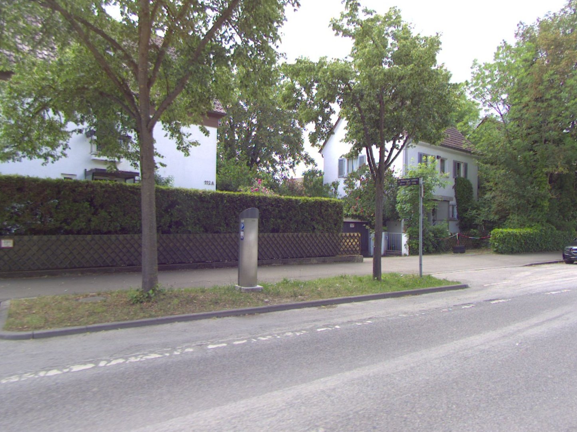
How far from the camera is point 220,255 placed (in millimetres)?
12007

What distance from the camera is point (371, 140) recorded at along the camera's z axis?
11.1 meters

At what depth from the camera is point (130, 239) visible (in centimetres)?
1045

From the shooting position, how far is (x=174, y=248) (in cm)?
1118

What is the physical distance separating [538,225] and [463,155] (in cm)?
790

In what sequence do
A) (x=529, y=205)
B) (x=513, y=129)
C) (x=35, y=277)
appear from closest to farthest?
(x=35, y=277) → (x=529, y=205) → (x=513, y=129)

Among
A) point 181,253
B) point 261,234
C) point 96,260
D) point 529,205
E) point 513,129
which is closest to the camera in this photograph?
point 96,260

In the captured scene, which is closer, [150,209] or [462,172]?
[150,209]

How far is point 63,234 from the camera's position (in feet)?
31.0

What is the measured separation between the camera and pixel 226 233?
12119 mm

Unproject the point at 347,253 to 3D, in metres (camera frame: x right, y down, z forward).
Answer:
(2.19, 1.39, 15.04)

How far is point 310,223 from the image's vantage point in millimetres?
14931

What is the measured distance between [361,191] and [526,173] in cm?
980

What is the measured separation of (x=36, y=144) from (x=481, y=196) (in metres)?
26.9

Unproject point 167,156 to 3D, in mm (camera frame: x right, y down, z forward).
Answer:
(-5301, -2504, 16762)

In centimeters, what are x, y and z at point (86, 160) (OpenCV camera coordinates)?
(-778, -206, 1456)

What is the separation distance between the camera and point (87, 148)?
14.6 m

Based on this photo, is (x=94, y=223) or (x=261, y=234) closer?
(x=94, y=223)

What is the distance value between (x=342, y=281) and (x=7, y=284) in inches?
292

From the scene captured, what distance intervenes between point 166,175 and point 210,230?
550cm

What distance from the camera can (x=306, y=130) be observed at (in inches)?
436

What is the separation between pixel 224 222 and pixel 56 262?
520 centimetres

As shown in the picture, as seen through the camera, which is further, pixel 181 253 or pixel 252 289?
pixel 181 253
